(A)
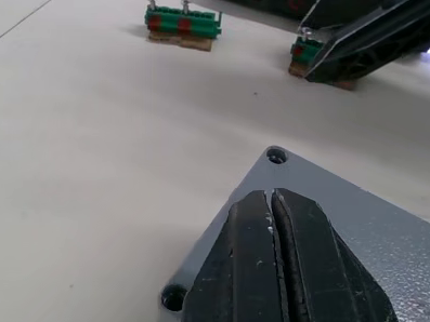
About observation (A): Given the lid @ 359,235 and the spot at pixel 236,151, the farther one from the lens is the spot at pixel 236,151.
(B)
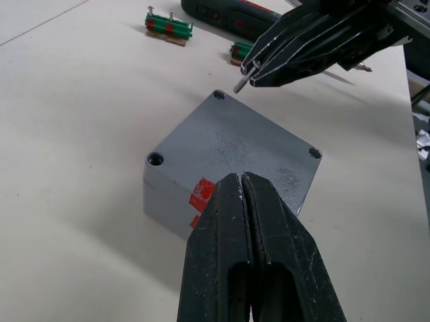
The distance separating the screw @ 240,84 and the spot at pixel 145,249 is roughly 11 cm.
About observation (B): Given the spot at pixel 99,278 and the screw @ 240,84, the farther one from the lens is the screw @ 240,84.
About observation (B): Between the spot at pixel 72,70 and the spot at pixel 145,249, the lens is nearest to the spot at pixel 145,249.
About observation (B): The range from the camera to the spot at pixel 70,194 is 16 cm.
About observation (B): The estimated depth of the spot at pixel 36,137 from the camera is 17 cm.
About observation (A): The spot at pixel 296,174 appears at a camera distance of 14 cm.
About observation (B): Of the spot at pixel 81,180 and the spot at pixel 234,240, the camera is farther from the spot at pixel 81,180.
